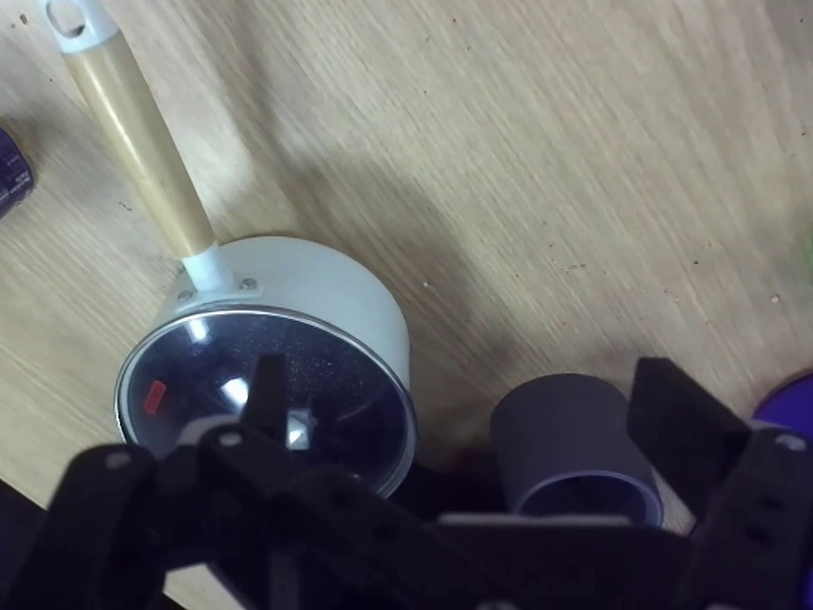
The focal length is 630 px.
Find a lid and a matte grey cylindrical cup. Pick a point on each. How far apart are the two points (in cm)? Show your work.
Lid: at (185, 375), depth ≈ 33.1 cm
Matte grey cylindrical cup: at (573, 465), depth ≈ 35.9 cm
Difference across the image ≈ 21.9 cm
Depth difference = 35.9 - 33.1 = 2.8 cm
Straight-line distance = √(difference across the image² + depth difference²) = √(21.9² + 2.8²) = 22.1 cm
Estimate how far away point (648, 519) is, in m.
0.373
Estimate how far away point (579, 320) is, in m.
0.393
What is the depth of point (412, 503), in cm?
43.2
